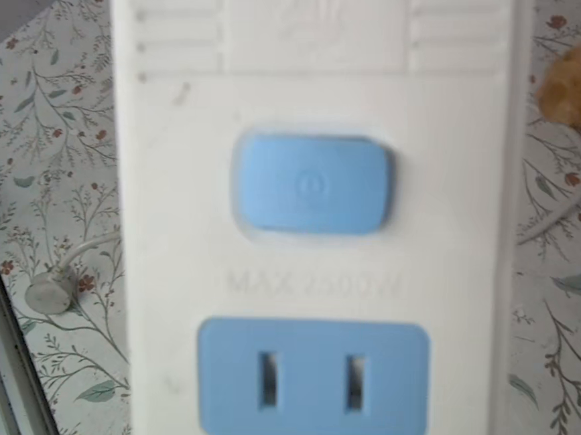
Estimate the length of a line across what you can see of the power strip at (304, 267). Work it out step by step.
Real size ≈ 5.4 cm
Endpoints: (128, 271), (511, 263)
Size in pixels = √((511 − 128)² + (271 − 263)²) = 383 px
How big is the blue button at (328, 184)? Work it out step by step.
Real size ≈ 2.1 cm
Endpoints: (236, 181), (390, 187)
Size in pixels = √((390 − 236)² + (187 − 181)²) = 154 px
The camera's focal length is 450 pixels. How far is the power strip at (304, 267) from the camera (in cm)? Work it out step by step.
Depth = focal length × real size / size in pixels = 450 × 5.4 / 383 = 6.3 cm
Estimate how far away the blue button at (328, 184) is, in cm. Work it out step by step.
Depth = focal length × real size / size in pixels = 450 × 2.1 / 154 = 6.1 cm
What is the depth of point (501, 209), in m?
0.061
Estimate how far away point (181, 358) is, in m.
0.066
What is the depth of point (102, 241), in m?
0.413
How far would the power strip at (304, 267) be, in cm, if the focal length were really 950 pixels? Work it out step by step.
Depth = focal length × real size / size in pixels = 950 × 5.4 / 383 = 13.4 cm
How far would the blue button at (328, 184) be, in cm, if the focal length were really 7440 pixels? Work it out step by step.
Depth = focal length × real size / size in pixels = 7440 × 2.1 / 154 = 101.5 cm
